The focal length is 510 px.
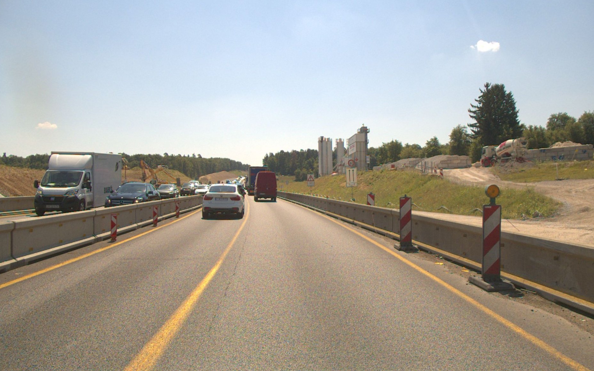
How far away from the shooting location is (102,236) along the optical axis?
13487 mm

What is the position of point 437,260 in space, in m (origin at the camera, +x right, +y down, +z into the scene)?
(2.84, 1.45, 10.40)

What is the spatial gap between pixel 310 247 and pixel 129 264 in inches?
178

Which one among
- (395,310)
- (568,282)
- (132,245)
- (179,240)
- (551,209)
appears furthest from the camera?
(551,209)

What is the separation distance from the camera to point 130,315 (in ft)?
20.1

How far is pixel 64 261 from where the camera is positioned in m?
10.1

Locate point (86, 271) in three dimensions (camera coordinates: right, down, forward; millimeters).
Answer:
(-3706, 1439, 9099)

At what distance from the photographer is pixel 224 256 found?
11.1 meters

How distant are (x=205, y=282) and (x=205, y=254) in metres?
3.10

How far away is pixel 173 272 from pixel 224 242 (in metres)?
4.65

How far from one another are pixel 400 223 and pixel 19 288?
9.76 meters

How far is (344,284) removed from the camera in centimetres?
794

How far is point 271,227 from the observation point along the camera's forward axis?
60.1 ft

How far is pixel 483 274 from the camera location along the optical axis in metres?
8.74

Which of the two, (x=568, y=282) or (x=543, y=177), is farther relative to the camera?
(x=543, y=177)

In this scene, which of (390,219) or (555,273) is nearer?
(555,273)

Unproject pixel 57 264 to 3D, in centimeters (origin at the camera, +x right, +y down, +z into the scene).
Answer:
(-455, 143, 982)

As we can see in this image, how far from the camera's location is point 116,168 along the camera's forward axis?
2919 centimetres

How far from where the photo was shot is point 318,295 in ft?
23.7

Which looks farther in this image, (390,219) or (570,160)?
(570,160)

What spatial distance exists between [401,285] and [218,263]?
12.2ft

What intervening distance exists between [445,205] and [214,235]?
26.1 m

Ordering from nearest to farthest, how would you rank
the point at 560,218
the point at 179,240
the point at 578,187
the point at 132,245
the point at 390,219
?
the point at 132,245
the point at 179,240
the point at 390,219
the point at 560,218
the point at 578,187
